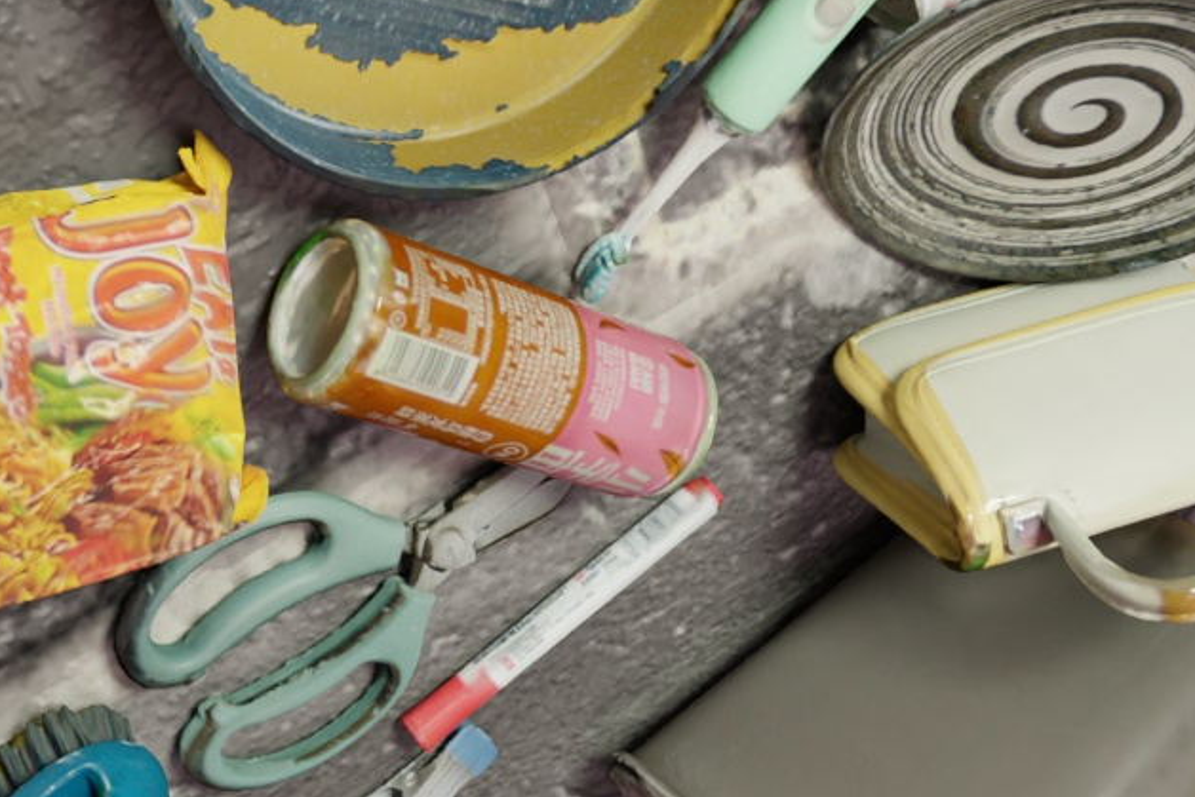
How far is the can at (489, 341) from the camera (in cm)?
55.9
